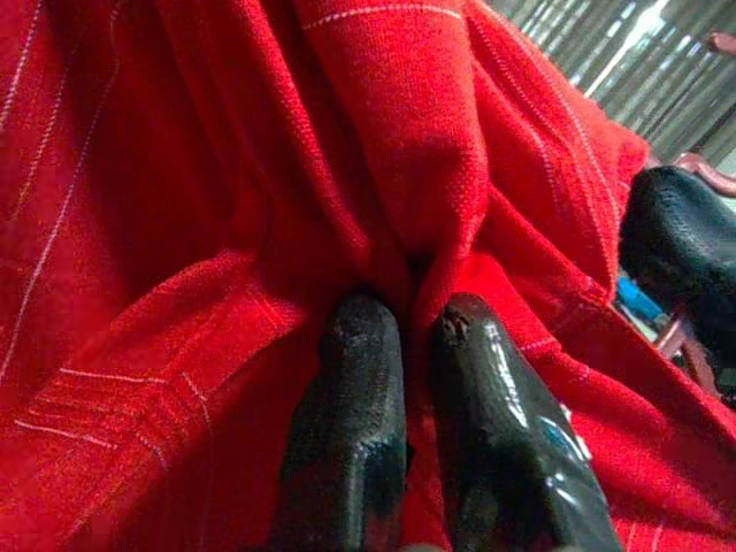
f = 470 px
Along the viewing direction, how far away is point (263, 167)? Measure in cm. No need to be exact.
approx. 8 cm
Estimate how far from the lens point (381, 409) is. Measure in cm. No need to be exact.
approx. 6 cm
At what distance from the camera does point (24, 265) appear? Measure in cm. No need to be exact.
approx. 11 cm
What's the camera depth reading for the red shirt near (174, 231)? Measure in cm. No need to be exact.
approx. 11 cm
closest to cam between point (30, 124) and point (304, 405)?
point (304, 405)
